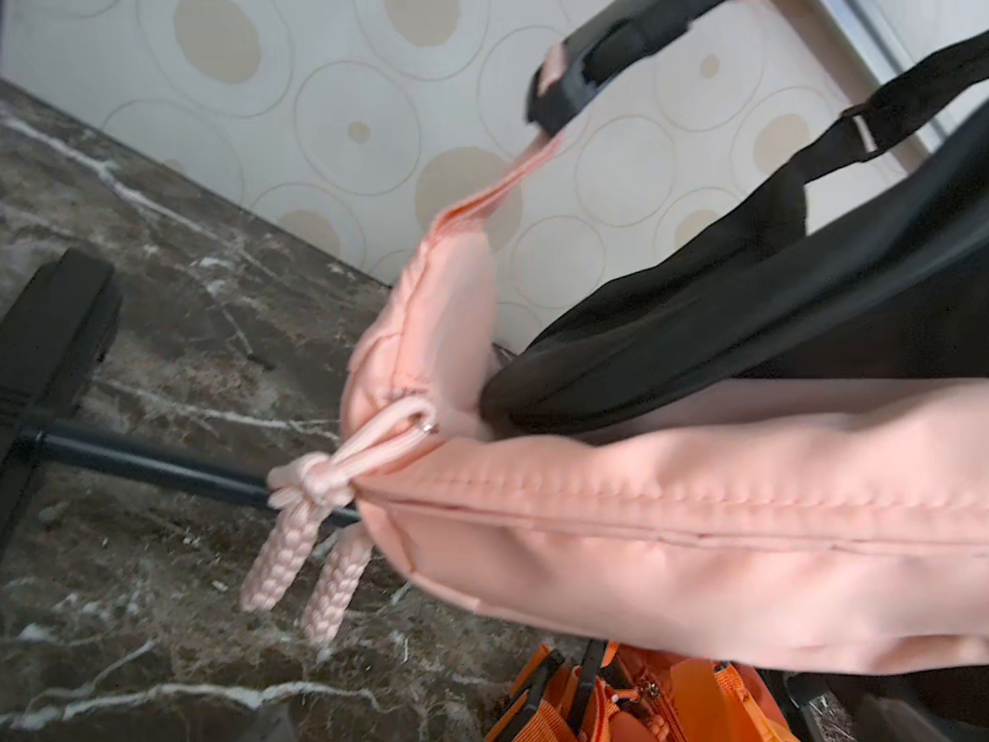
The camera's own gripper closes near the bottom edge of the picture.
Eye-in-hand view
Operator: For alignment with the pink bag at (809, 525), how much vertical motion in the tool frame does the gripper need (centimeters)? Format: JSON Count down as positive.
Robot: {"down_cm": -1}
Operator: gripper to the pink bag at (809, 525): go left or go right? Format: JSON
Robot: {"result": "right"}
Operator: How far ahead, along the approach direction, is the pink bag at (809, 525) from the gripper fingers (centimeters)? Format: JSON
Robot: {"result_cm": 4}
